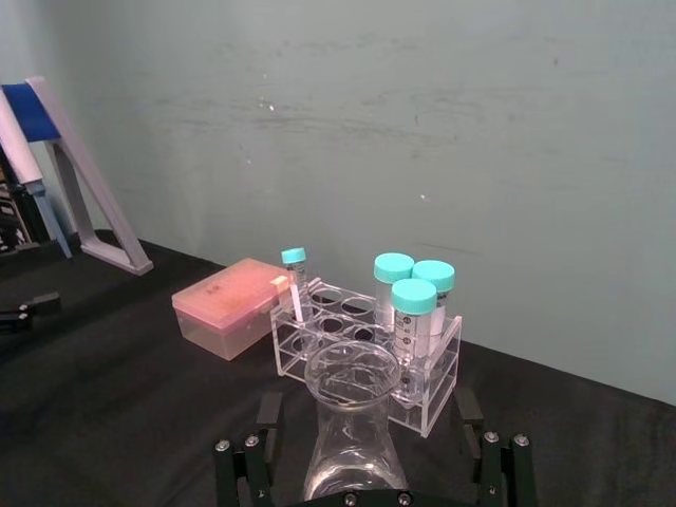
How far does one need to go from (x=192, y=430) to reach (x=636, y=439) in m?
0.37

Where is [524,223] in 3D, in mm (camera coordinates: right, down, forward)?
(292, -48, 647)

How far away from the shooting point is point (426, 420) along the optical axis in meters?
0.34

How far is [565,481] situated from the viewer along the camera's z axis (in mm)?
308

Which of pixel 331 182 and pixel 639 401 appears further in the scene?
pixel 331 182

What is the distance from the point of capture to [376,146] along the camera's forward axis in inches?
28.91

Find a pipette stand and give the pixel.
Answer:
[74, 180]

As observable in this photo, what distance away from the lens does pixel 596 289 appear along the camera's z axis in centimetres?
62.7

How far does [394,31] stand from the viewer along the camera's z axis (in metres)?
0.64

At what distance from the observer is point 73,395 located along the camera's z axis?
403 mm

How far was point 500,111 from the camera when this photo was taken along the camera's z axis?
604 millimetres

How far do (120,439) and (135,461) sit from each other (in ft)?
0.10

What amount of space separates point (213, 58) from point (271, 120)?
7.37 inches

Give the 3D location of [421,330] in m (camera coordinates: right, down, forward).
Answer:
(0.064, 0.058, 0.317)

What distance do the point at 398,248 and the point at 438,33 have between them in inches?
14.46

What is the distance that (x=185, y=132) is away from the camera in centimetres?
100.3

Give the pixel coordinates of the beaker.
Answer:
(352, 423)

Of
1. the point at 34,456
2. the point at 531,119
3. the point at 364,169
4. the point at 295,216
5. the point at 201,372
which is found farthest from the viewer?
the point at 295,216

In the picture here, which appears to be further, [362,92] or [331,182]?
[331,182]
